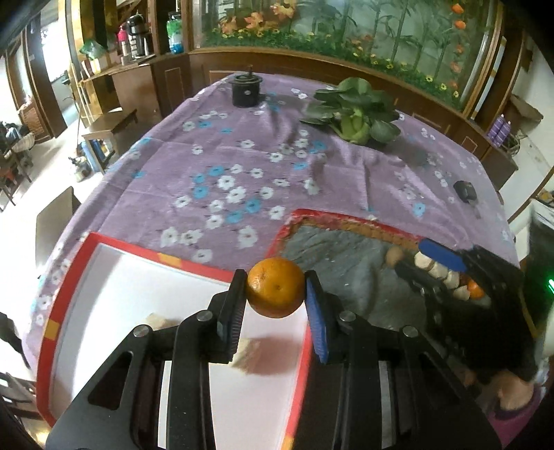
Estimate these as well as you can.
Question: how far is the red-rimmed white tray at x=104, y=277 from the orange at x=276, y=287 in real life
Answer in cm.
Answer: 20.8

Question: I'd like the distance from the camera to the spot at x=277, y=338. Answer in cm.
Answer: 16.6

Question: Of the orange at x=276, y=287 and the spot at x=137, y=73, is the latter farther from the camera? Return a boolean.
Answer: true

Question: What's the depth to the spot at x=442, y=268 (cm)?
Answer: 19.8

